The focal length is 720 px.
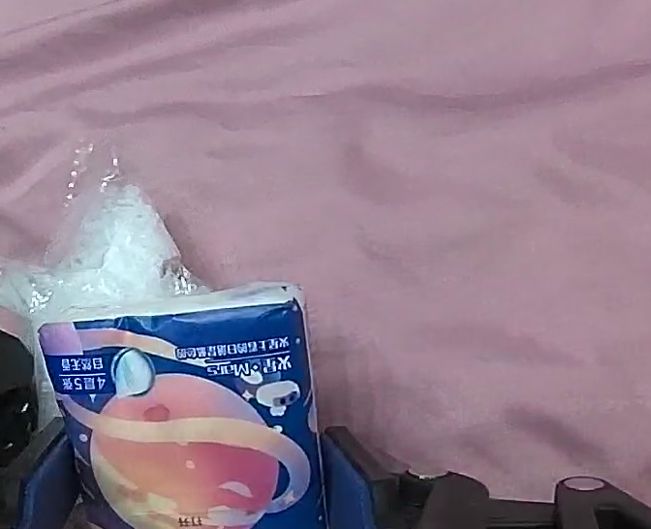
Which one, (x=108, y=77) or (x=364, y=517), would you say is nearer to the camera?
(x=364, y=517)

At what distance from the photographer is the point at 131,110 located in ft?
0.745

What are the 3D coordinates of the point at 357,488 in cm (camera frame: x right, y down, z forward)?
(0.6, 3.3, 10.5)

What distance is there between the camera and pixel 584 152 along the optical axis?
0.593 feet

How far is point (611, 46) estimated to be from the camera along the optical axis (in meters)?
0.191

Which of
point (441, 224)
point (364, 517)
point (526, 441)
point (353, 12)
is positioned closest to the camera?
point (364, 517)

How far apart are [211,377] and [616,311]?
0.331ft

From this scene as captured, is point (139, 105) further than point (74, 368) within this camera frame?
Yes

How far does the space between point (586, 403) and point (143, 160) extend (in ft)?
0.475

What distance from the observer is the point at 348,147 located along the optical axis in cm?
19.9

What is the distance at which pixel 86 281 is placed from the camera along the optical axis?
0.494 ft

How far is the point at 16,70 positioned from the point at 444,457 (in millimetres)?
208

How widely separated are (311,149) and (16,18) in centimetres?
15.5

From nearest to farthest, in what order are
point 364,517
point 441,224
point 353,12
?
point 364,517
point 441,224
point 353,12

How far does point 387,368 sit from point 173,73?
0.123m

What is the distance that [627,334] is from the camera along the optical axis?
160 millimetres

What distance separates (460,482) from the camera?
0.099 m

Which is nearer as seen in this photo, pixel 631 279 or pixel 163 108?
pixel 631 279

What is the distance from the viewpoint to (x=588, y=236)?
172 millimetres

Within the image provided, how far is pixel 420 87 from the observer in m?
0.201

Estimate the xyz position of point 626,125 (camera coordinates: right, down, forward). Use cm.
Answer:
(8.2, -3.7, 18.1)

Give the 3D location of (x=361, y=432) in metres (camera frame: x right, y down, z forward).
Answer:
(0.009, 0.039, 0.165)
